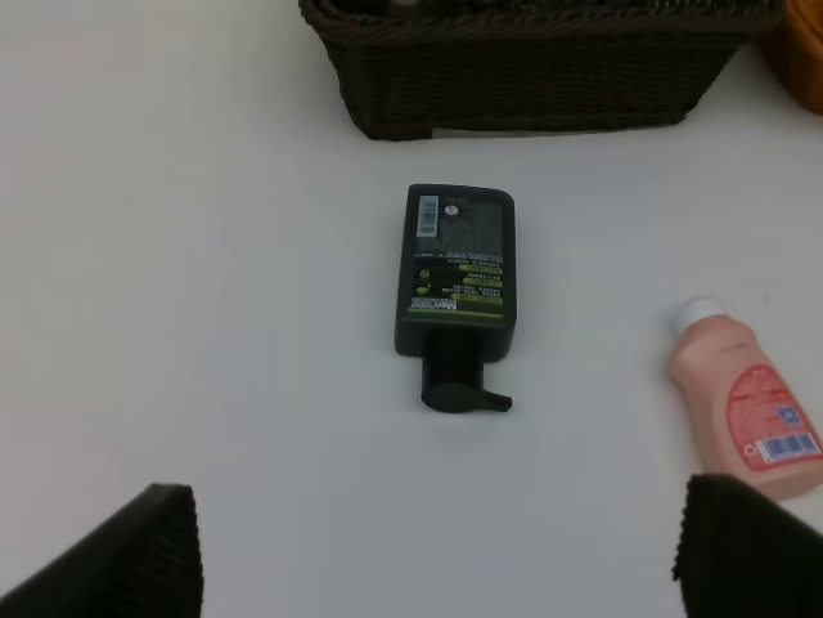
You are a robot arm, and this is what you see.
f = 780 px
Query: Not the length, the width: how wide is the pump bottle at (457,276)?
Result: Close to 2.5 inches.
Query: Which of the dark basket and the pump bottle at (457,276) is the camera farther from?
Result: It would be the dark basket.
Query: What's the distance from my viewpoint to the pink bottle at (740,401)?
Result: I'd estimate 15.3 inches.
